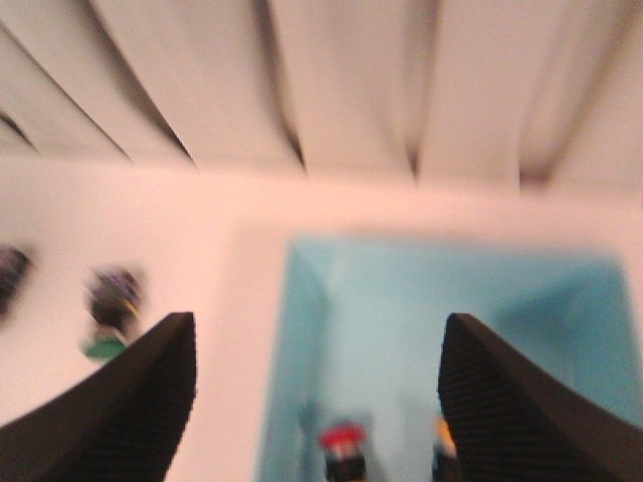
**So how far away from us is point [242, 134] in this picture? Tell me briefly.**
Maybe 47.4 cm.

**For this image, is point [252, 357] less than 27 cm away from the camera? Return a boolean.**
false

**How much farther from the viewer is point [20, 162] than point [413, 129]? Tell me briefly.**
Something like 12.8 cm.

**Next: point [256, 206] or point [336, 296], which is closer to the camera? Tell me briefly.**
Should be point [336, 296].

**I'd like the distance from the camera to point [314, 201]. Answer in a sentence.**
It's about 50.8 cm away.

